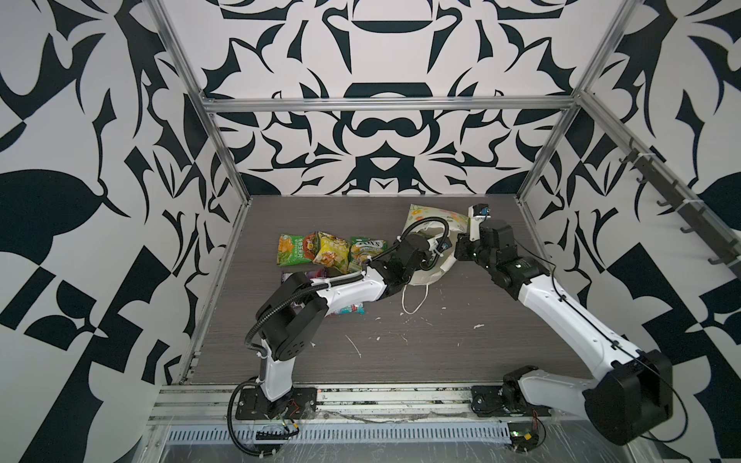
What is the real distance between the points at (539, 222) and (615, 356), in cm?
84.7
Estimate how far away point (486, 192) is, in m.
1.276
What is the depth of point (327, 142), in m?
1.092
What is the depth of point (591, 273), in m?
0.890
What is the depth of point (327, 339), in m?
0.870
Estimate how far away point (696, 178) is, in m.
0.610
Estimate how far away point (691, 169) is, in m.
0.618
